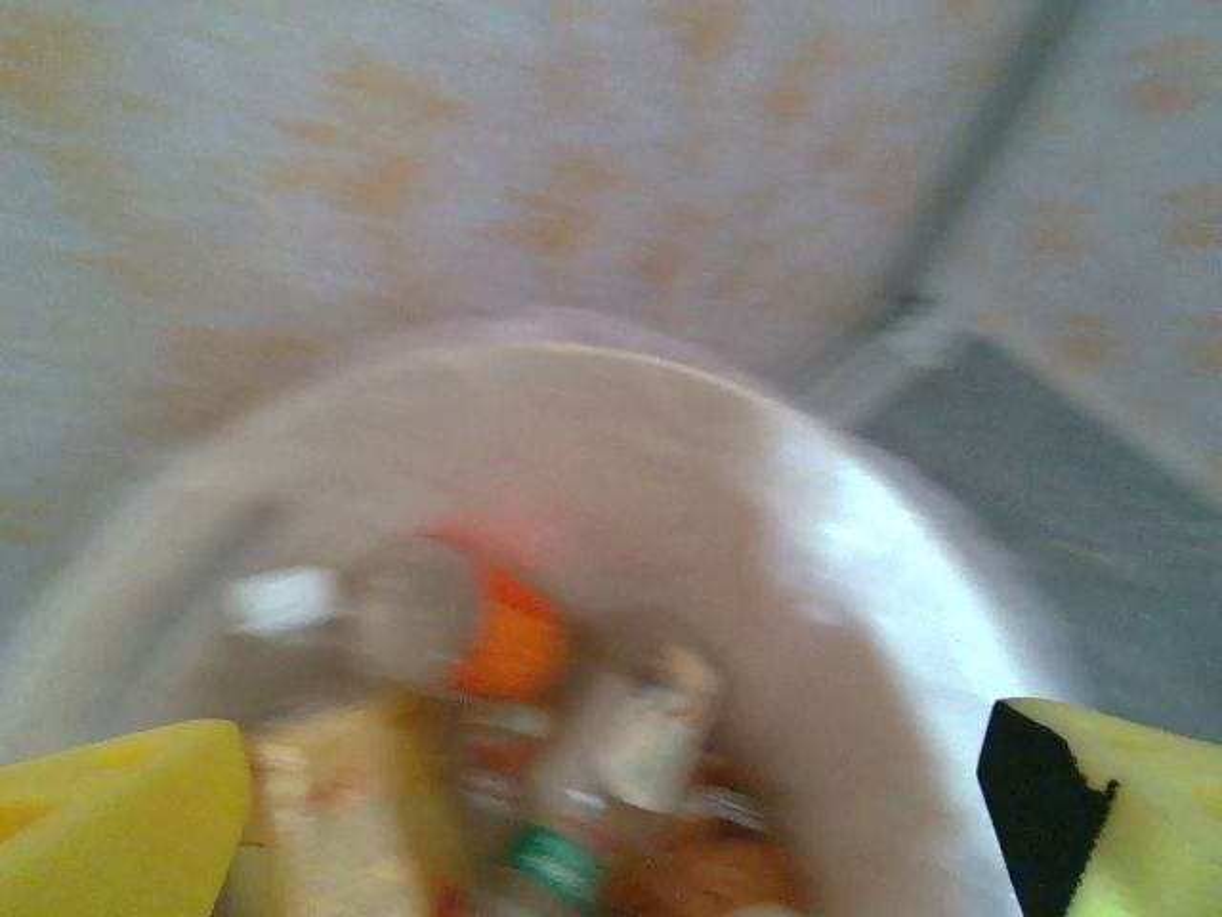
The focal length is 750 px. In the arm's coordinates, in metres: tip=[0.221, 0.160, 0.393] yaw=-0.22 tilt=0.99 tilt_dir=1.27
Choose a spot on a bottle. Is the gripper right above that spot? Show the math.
Bottle: pixel (617, 772)
Going straight down, the gripper lands at: (549, 850)
Error right in the picture ≈ 0.028 m
Error up in the picture ≈ 0.030 m
Picture right, in the arm's axes = (cos(yaw), sin(yaw)) = (cos(-0.22), sin(-0.22)) = (0.976, -0.218)
Picture up, in the arm's axes = (-sin(yaw), cos(yaw)) = (0.218, 0.976)
Move = error right * picture right + error up * picture up = 0.028 * (0.976, -0.218) + 0.030 * (0.218, 0.976) = (0.034, 0.023) m
New position = tip + move = (0.221, 0.160) + (0.034, 0.023) = (0.255, 0.183) m
Distance to move = sqrt(0.034^2 + 0.023^2) = 0.041 m
Lined up (within 0.02 m)? 0.041 >= 0.02, so no
